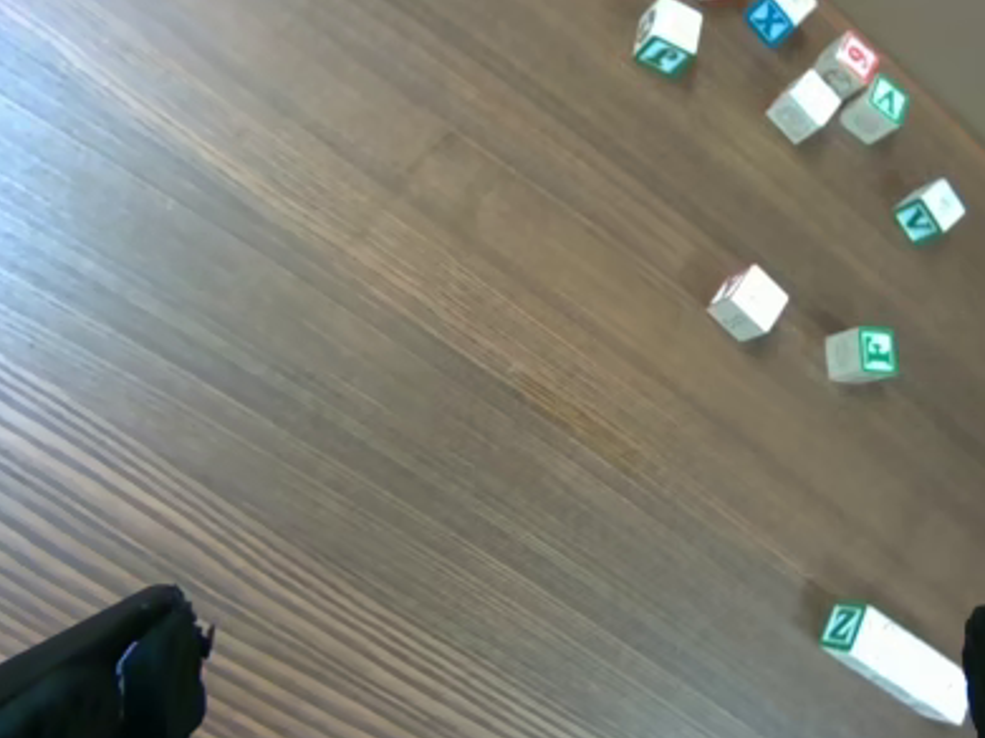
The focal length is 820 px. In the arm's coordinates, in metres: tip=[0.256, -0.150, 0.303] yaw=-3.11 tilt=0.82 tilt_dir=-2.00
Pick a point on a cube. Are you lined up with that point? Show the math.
Cube: pixel (751, 302)
Spot straight below the gripper: (299, 574)
Offset right in the picture ~ 0.234 m
Offset up in the picture ~ 0.154 m
Picture right, in the arm's axes = (cos(yaw), sin(yaw)) = (cos(-3.11), sin(-3.11)) = (-1.000, -0.032)
Picture up, in the arm's axes = (-sin(yaw), cos(yaw)) = (0.032, -1.000)
Move = offset right * picture right + offset up * picture up = 0.234 * (-1.000, -0.032) + 0.154 * (0.032, -1.000) = (-0.229, -0.161) m
New position = tip + move = (0.256, -0.150) + (-0.229, -0.161) = (0.027, -0.311) m
Length of the move = sqrt((-0.229)**2 + (-0.161)**2) = 0.280 m
Lined up (within 0.02 m)? 0.280 >= 0.02, so no
